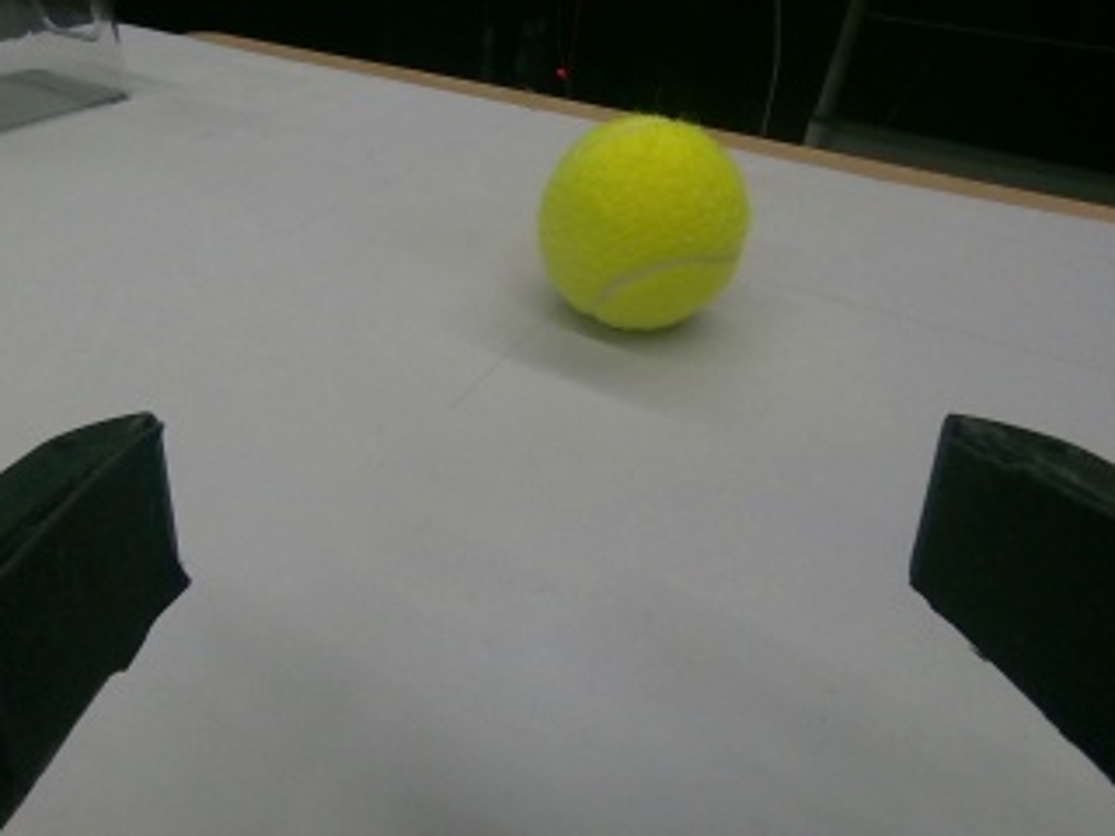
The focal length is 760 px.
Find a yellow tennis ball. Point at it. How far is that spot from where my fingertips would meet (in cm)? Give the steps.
Where the fingertips would meet: pixel (539, 461), depth ≈ 11.2 cm
Yellow tennis ball: pixel (642, 217), depth ≈ 21.6 cm
Forward = object depth - fingertip depth = 21.6 - 11.2 = 10.4 cm
Right of the fingertips ≈ 3.8 cm
Down from the fingertips ≈ -6.3 cm
Straight-line distance = √(forward² + right² + down²) = √(10.4² + 3.8² + (-6.3)²) = 12.7 cm
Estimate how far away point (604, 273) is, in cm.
22.7
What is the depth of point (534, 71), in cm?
184.7
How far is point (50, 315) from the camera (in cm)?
25.2
